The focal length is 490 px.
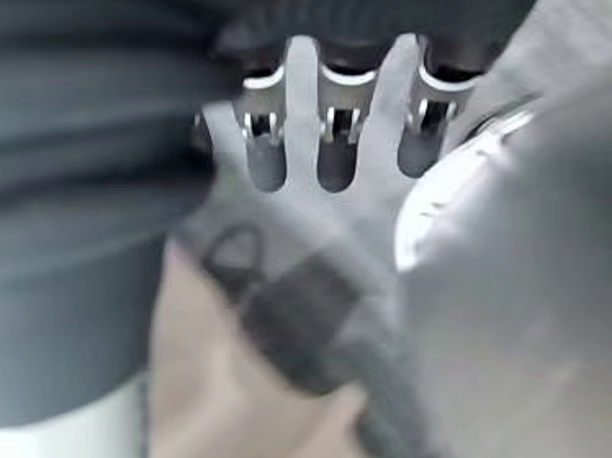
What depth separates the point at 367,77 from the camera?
14.1 centimetres

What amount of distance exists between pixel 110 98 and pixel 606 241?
0.375 ft

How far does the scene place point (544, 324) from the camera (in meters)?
0.120

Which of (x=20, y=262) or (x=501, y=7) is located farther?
(x=501, y=7)

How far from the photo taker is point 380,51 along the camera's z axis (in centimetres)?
12.9

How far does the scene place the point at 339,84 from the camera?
0.473 ft

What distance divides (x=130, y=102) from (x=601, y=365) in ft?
0.346

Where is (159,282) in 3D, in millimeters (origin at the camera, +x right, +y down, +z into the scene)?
(-20, 7, 67)

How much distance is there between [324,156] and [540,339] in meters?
0.091

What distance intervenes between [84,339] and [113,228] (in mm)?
16

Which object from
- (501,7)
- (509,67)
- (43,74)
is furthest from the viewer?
(509,67)

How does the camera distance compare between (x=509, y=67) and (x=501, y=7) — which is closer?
(x=501, y=7)

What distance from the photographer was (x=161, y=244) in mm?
63

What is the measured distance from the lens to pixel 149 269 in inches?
2.44

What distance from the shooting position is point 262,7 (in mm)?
64

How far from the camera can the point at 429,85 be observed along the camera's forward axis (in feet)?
0.426

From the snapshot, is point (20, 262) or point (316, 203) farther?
point (316, 203)

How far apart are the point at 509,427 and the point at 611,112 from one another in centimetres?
8.5

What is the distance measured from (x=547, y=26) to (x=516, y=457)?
0.556 m

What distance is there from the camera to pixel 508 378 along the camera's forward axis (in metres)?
0.121

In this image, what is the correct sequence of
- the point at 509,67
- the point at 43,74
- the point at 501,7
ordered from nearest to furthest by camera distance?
1. the point at 43,74
2. the point at 501,7
3. the point at 509,67

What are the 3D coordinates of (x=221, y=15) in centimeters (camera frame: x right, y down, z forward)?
(-1.0, -2.4, 5.7)

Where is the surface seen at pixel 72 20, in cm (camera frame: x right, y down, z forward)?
(-2.1, -1.9, 4.4)
